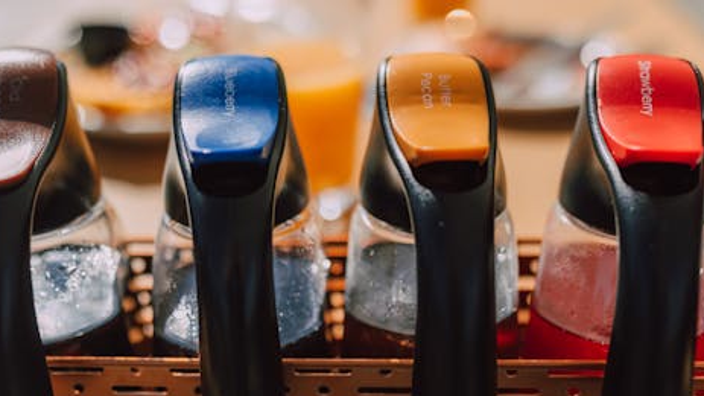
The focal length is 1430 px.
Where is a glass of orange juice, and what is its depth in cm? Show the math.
Position in the image: (323, 107)
Edges: (310, 40), (338, 188)
Size in the image = sqrt((338 - 310)**2 + (188 - 40)**2) = 151 px
Actual size ~ 8.5 cm
Depth = focal length * actual size / size in the image = 1430 * 8.5 / 151 = 80.5 cm
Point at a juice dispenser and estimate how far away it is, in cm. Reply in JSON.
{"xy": [633, 259], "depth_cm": 48.3}
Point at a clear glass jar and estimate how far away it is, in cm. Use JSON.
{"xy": [595, 291], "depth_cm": 55.6}
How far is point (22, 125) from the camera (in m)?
0.52
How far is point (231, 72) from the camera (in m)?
0.53
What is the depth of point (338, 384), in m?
0.55
